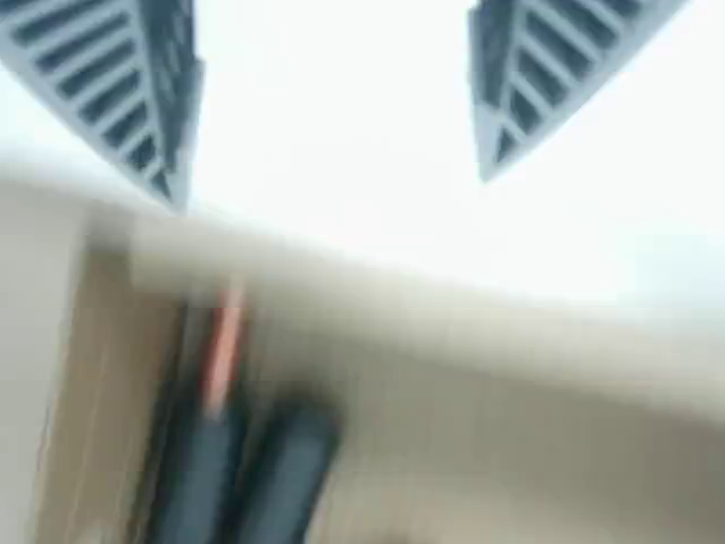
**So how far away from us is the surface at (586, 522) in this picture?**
Roughly 200 millimeters from the viewpoint.

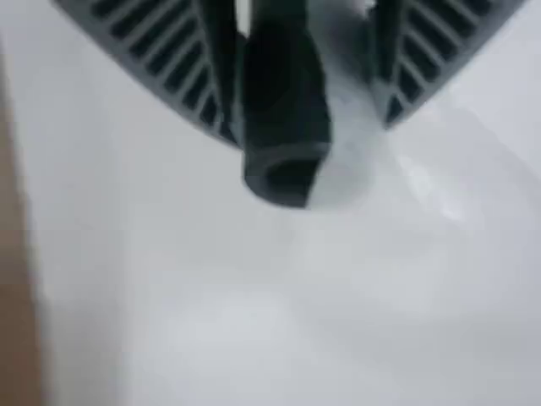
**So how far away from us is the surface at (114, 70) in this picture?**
Roughly 189 millimeters from the viewpoint.

